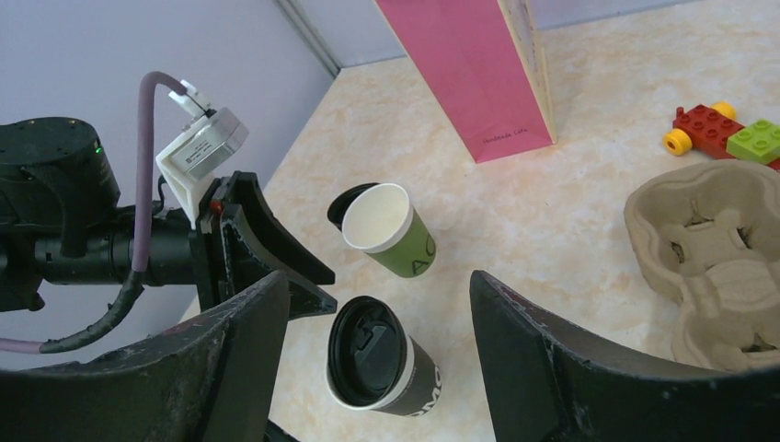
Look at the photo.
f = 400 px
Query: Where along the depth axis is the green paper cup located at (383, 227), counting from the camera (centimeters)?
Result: about 45.7cm
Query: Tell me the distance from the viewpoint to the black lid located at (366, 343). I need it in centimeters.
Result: about 35.9cm
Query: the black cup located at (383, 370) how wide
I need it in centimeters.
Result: about 10.1cm
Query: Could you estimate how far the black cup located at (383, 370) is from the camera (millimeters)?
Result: about 343mm
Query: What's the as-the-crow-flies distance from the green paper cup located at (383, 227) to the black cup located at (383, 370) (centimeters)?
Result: about 16.7cm
